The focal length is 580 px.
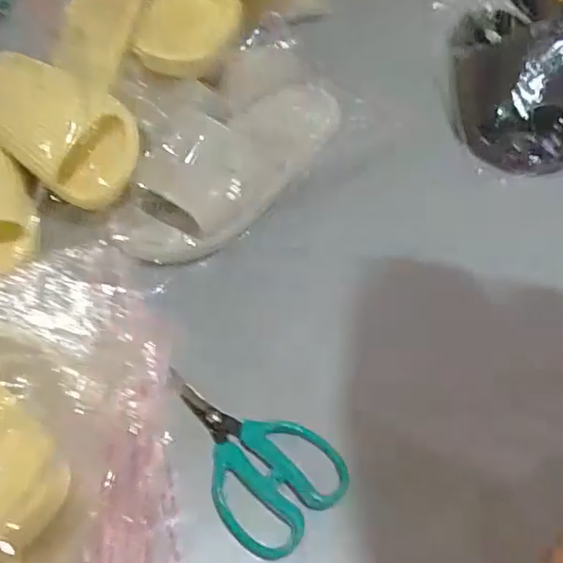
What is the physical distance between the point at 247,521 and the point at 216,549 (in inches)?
0.99

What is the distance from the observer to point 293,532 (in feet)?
1.207

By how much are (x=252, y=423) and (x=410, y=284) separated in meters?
0.186

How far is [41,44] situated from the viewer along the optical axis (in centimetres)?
83.7

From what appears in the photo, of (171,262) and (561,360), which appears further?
(171,262)

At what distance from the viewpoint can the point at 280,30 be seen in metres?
0.714

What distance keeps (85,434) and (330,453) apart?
165mm

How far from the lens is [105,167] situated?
520 millimetres

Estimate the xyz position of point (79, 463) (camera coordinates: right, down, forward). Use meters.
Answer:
(-0.131, 0.118, 0.374)

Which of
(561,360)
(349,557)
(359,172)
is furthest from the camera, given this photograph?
(359,172)

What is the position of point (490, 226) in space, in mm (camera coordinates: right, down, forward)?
(220, -58, 604)

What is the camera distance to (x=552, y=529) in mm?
350

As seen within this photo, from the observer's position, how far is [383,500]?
372 millimetres

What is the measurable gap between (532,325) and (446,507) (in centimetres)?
18.0

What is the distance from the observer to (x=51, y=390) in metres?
0.394

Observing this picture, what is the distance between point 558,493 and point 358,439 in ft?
0.432

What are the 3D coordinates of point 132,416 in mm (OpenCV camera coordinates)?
(-100, 91, 389)

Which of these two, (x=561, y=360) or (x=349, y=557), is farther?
(x=561, y=360)

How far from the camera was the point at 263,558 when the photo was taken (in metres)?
0.361

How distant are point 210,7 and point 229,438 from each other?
1.751 ft

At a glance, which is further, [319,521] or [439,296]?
[439,296]

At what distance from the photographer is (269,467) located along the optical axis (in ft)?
1.280

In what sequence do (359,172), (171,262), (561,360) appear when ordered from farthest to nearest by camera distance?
(359,172)
(171,262)
(561,360)
